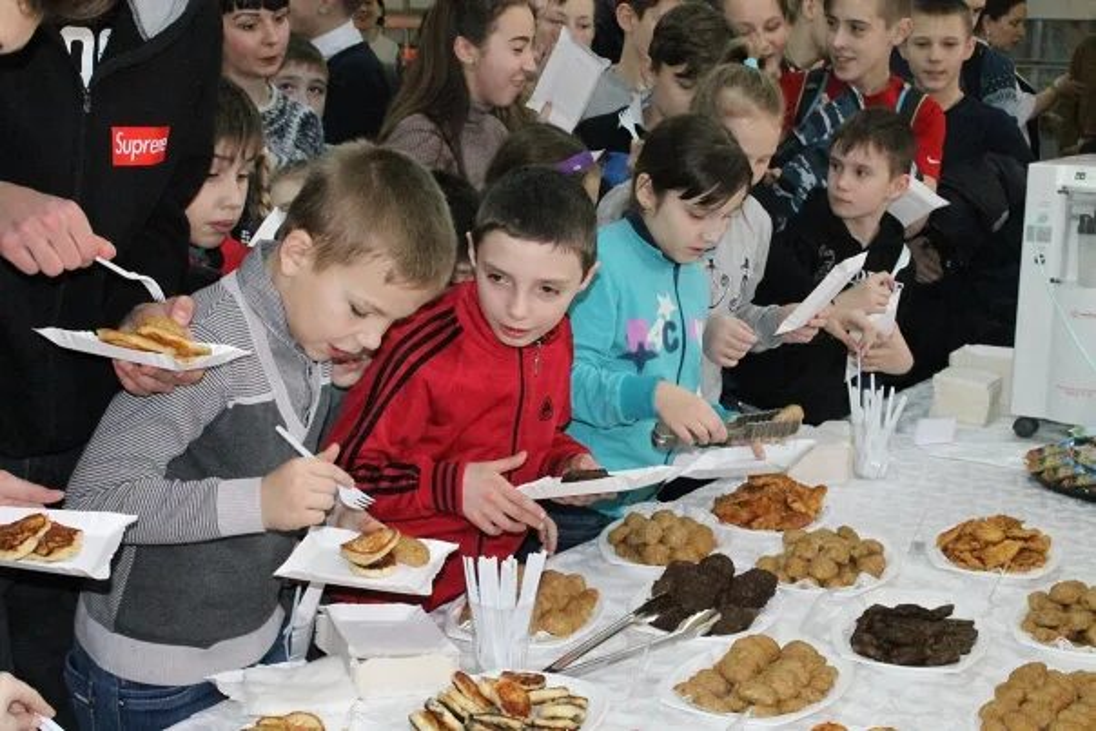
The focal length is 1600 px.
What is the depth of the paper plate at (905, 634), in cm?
246.9
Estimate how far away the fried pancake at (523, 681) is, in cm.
214.3
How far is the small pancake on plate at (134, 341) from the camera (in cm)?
228.7
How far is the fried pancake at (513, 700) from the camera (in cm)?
205.9
